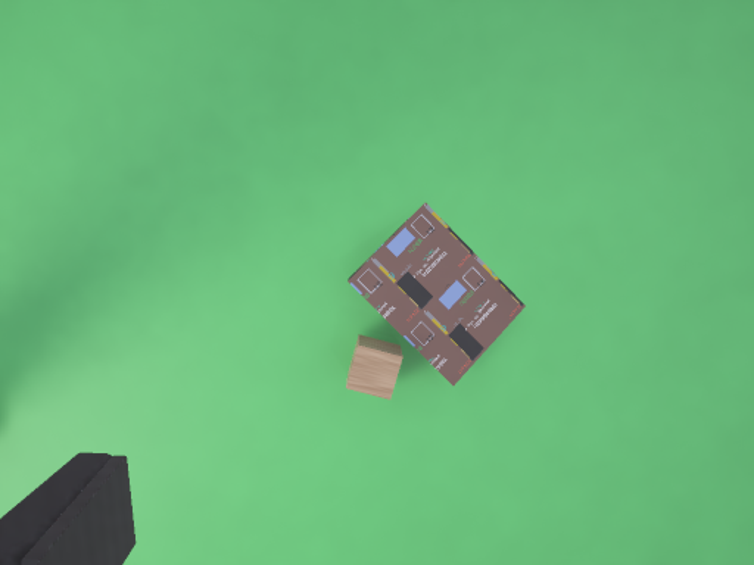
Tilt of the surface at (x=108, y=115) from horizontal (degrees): 0
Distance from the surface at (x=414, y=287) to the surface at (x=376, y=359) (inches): 2.2
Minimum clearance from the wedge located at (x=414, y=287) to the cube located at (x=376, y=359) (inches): 0.3
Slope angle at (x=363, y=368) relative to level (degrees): 0
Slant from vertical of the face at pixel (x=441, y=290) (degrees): 76
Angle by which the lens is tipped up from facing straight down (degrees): 8
